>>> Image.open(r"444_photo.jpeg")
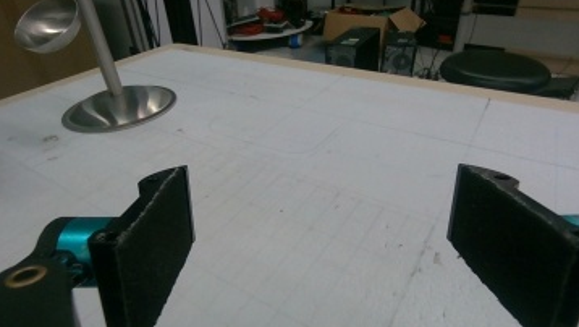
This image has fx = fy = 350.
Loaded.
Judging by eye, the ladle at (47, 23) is 39.7 centimeters from the camera.
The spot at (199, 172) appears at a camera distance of 33.6 centimeters.
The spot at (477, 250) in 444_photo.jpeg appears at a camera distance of 9.1 centimeters.
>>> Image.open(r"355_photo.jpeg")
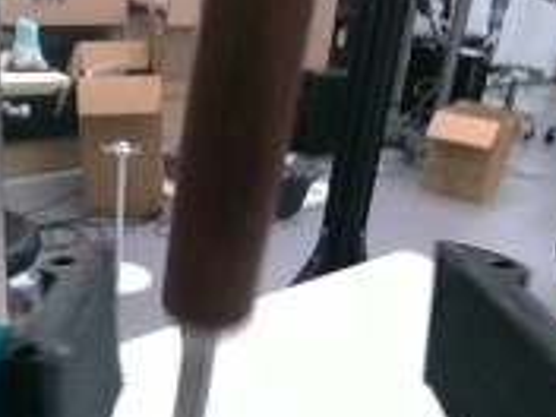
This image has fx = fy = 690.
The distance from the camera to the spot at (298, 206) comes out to 271.0 centimeters.
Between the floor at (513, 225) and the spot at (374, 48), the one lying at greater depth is the floor at (513, 225).
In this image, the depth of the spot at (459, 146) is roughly 317.1 centimeters.
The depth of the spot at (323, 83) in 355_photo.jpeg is 342.0 centimeters.
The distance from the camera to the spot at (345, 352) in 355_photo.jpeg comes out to 64.1 centimeters.
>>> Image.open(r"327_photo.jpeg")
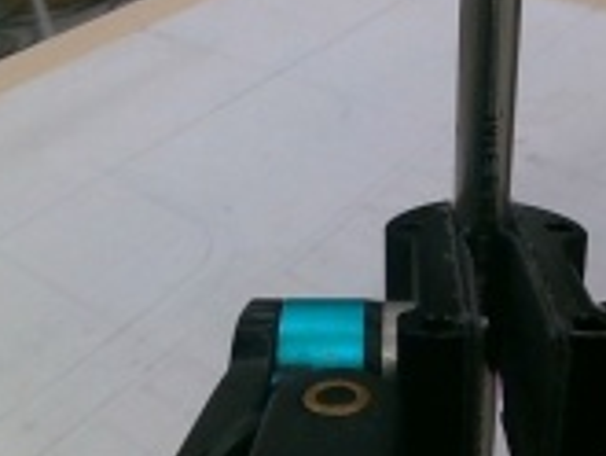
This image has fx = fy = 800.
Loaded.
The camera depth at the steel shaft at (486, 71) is 9.3 centimeters.
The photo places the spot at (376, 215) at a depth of 37.9 centimeters.
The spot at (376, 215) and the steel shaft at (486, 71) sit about 28.7 centimeters from each other.
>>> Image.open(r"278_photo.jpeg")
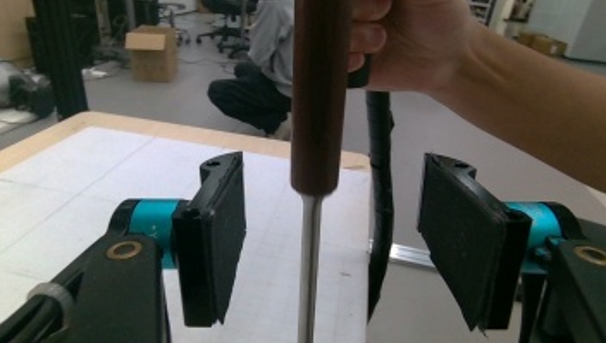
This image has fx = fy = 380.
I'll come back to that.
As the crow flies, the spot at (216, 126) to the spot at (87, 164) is 181.0 centimeters.
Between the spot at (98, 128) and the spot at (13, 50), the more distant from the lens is the spot at (13, 50).
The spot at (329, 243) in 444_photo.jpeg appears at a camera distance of 25.1 centimeters.
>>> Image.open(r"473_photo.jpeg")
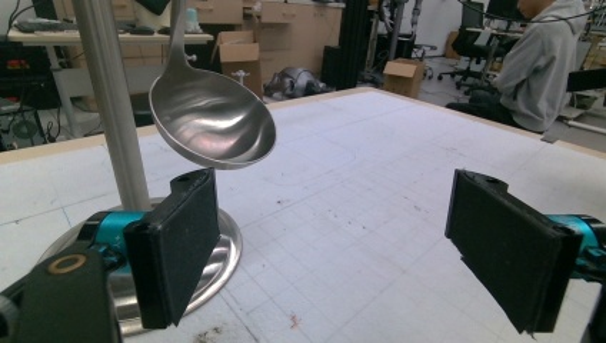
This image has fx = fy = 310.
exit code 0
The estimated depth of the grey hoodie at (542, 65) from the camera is 158.7 centimeters.
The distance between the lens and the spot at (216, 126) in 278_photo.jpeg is 231.7 centimeters.
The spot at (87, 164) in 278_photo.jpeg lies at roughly 54.2 centimeters from the camera.
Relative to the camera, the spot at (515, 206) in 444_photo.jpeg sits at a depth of 7.7 centimeters.
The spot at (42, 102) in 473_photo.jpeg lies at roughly 227.8 centimeters from the camera.
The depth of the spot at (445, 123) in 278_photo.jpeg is 278.9 centimeters.
